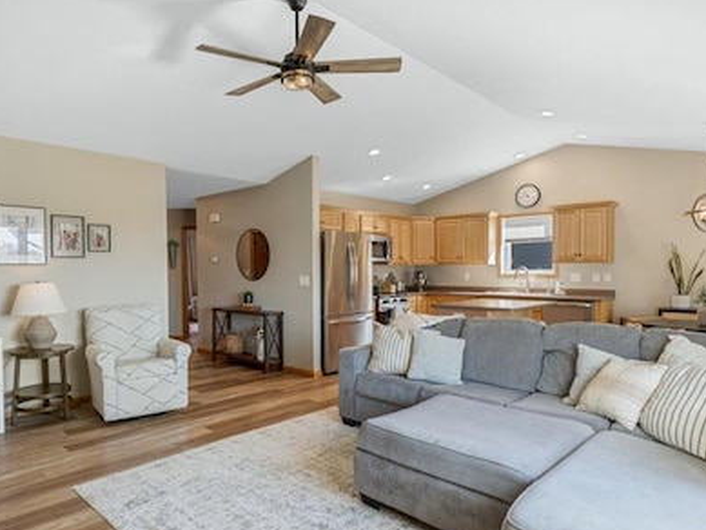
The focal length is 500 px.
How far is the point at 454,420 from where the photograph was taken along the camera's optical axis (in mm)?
2792

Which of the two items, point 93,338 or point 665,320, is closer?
point 93,338

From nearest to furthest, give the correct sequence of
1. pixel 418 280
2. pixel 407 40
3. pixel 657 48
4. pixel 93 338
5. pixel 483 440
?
1. pixel 483 440
2. pixel 657 48
3. pixel 407 40
4. pixel 93 338
5. pixel 418 280

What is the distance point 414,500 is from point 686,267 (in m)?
5.80

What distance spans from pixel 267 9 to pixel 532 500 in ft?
10.2

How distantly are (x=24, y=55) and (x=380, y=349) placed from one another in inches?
129

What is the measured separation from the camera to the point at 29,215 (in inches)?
168

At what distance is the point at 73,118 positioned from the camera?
406 cm

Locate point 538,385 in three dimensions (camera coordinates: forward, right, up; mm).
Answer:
(3634, 1280, -849)

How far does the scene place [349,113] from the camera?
16.4ft

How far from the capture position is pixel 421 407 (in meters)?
3.03

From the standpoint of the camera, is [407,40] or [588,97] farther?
[588,97]

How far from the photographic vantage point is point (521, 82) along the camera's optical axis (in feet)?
14.3

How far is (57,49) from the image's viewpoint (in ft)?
10.4

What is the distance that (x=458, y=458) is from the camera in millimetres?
2437

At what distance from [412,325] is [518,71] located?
7.24 feet

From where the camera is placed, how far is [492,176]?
8231 millimetres

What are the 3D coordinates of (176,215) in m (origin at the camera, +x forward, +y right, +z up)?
(8.96, -3.24, 0.91)

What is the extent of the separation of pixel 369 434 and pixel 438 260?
6082 mm

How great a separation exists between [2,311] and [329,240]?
11.2ft

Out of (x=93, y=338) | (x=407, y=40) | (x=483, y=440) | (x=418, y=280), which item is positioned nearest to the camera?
(x=483, y=440)

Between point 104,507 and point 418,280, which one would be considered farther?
point 418,280

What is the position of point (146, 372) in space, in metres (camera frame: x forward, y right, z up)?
(4.15, -1.78, -0.93)
